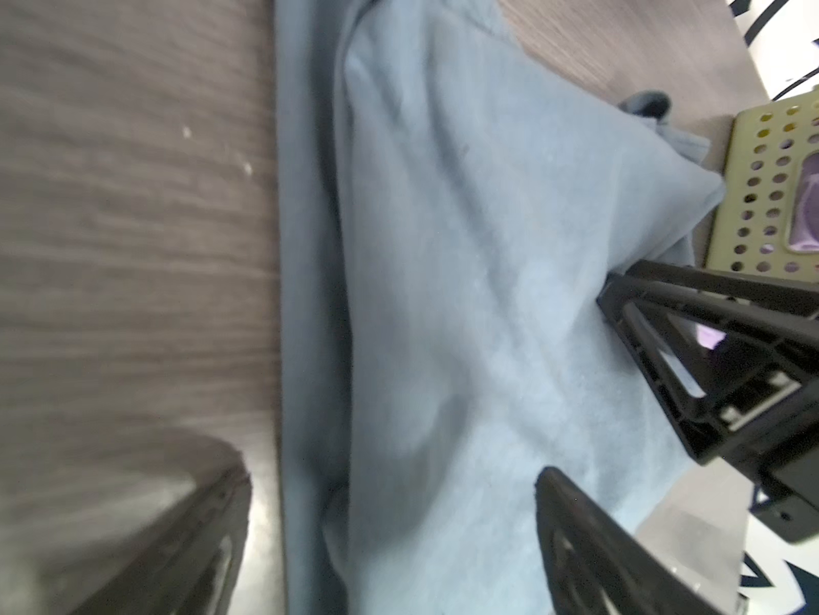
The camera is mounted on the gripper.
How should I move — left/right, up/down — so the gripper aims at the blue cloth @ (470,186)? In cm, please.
2.5 to the right; 6.9 up

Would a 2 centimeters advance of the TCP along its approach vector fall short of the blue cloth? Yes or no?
yes

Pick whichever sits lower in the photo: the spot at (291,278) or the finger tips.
the finger tips

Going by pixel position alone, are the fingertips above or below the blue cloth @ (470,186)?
below

